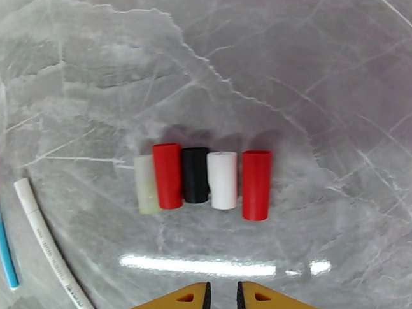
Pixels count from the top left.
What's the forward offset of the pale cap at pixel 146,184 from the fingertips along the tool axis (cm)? 7.9 cm
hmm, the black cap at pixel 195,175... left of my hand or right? left
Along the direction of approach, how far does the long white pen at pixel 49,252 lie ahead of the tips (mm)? 73 mm
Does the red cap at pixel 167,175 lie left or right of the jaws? left
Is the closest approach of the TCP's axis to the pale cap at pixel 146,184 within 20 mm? no
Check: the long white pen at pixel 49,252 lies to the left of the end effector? yes
